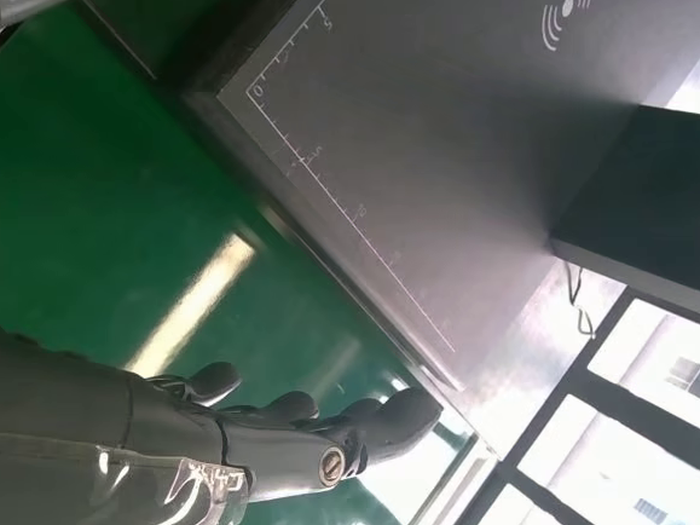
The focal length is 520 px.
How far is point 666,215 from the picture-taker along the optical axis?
1.125 ft

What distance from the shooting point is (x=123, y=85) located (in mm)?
184

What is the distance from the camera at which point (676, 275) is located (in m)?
0.33

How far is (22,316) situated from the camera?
0.625ft

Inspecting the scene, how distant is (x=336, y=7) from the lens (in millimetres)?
188

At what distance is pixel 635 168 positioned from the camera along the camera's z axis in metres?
0.36

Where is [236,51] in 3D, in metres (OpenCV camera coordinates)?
(-0.038, -0.070, 0.171)

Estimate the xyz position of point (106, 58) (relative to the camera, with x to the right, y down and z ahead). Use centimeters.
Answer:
(-8.6, -7.2, 17.7)

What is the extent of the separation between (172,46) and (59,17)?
0.04 meters

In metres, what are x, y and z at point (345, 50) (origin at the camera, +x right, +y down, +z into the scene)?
(-0.002, -0.080, 0.198)

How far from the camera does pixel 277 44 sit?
0.18 meters

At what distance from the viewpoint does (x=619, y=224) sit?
0.35 metres

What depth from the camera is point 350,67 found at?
0.663 feet
